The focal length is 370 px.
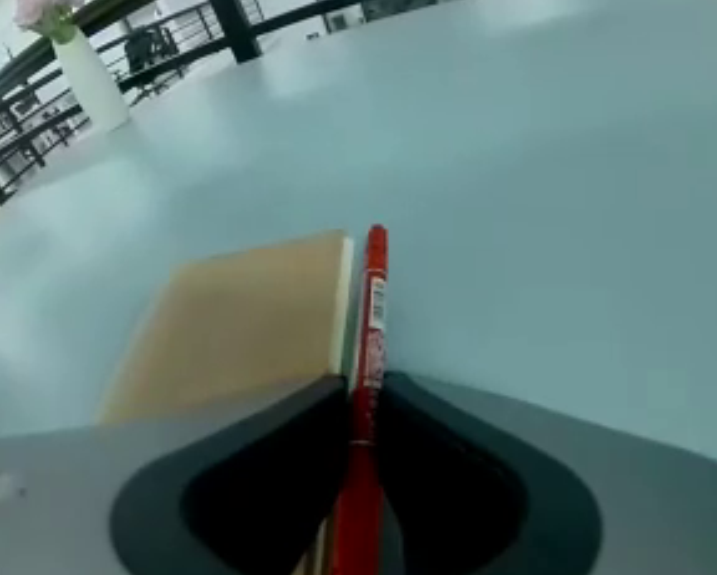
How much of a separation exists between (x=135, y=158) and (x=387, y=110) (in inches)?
13.06

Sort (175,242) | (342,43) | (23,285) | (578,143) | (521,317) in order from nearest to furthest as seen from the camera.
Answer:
(521,317), (578,143), (175,242), (23,285), (342,43)

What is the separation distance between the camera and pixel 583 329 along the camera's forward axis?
4.93 inches

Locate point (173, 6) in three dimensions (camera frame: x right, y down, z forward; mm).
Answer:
(-2855, -4015, 4255)

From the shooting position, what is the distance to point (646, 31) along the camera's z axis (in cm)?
25.3

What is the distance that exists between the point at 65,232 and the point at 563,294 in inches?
16.86

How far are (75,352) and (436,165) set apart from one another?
24.7 cm

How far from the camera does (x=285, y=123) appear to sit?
33.7 centimetres

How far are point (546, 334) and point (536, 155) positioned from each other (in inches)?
4.57

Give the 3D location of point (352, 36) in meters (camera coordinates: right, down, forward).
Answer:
(-0.012, -0.399, 0.514)

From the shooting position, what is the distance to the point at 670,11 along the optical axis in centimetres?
26.6

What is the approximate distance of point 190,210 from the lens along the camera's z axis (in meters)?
0.275

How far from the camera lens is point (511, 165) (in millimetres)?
194

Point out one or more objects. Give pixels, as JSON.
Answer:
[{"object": "red pen", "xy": [359, 394]}]

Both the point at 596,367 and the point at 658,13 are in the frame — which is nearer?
the point at 596,367

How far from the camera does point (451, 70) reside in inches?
12.04

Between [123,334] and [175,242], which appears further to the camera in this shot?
[175,242]

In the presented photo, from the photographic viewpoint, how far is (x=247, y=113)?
1.292 feet
